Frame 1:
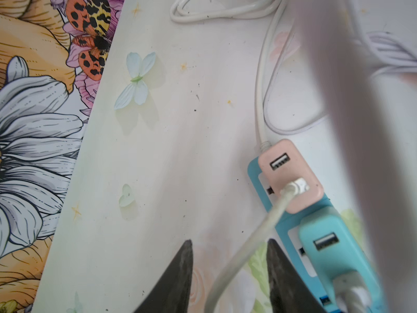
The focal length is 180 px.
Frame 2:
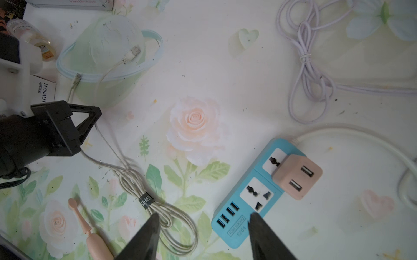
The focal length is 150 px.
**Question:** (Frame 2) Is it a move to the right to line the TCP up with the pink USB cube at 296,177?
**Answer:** yep

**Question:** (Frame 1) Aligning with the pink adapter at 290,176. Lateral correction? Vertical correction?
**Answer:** right: 0.037 m, up: 0.025 m

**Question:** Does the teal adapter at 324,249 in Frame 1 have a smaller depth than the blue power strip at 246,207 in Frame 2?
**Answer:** yep

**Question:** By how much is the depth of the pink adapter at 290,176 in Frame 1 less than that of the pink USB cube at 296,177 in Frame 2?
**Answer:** 0.046 m

